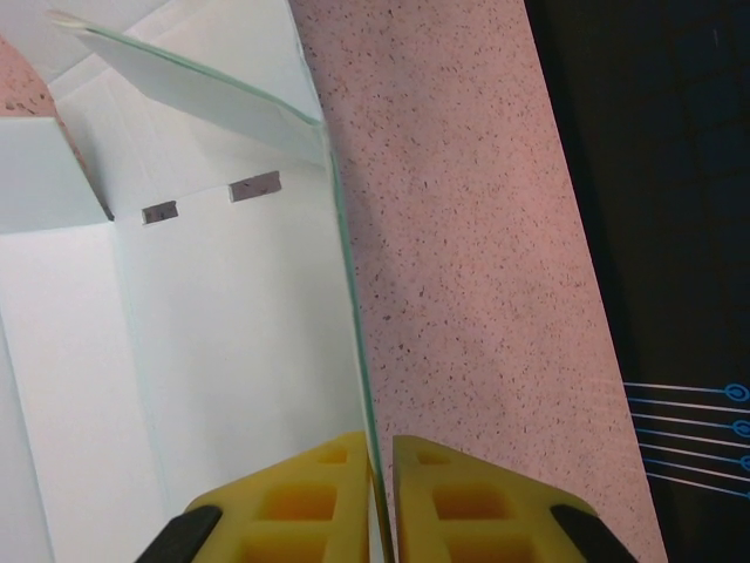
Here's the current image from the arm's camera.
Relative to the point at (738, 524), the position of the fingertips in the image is higher.
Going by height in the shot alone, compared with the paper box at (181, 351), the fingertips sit lower.
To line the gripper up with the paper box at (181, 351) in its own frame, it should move 78 millimetres to the left and 29 millimetres down.
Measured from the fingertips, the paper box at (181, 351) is 116 millimetres away.
